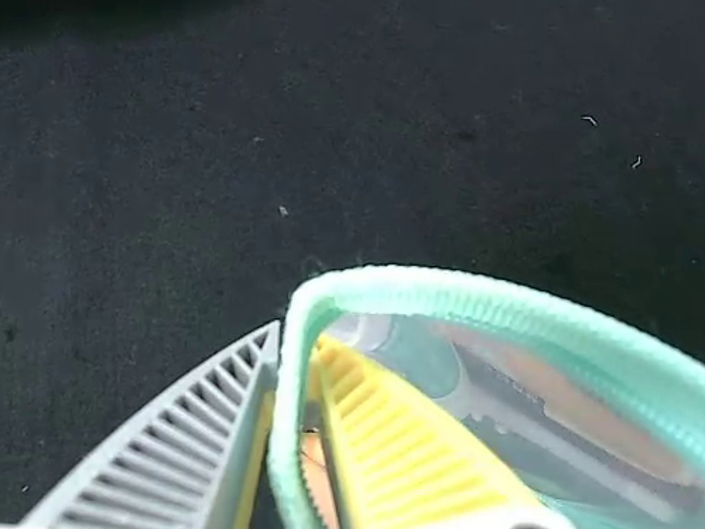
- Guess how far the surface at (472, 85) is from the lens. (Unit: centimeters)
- Approx. 29.5 centimeters
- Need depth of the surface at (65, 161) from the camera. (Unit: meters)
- Approx. 0.282 meters
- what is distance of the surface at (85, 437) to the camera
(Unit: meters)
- Approx. 0.256 meters
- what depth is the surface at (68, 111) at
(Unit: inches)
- Approx. 11.3 inches
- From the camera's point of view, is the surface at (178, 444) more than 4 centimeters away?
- Yes
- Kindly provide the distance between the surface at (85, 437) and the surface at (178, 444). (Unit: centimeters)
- Approx. 18.0 centimeters
